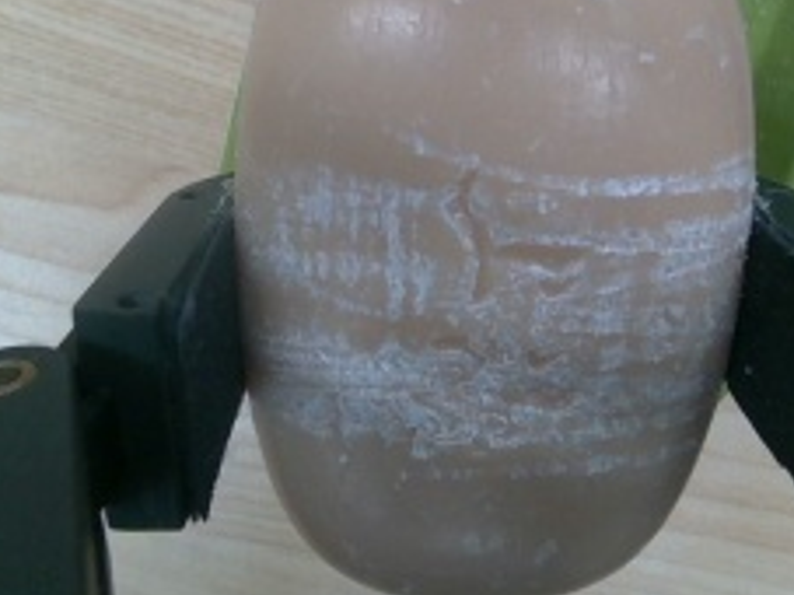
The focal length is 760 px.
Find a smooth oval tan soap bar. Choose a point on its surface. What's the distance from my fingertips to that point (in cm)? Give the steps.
Where the fingertips would meet: at (496, 246), depth ≈ 11.2 cm
Smooth oval tan soap bar: at (494, 176), depth ≈ 6.8 cm
Ahead = object depth - fingertip depth = 6.8 - 11.2 = -4.4 cm
Right of the fingertips ≈ -0.4 cm
Down from the fingertips ≈ -0.9 cm
Distance = sqrt(ahead^2 + right^2 + down^2) = sqrt((-4.4)^2 + (-0.4)^2 + (-0.9)^2) = 4.5 cm
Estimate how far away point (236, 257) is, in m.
0.084
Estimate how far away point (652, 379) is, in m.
0.078
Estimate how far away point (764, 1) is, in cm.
13.6
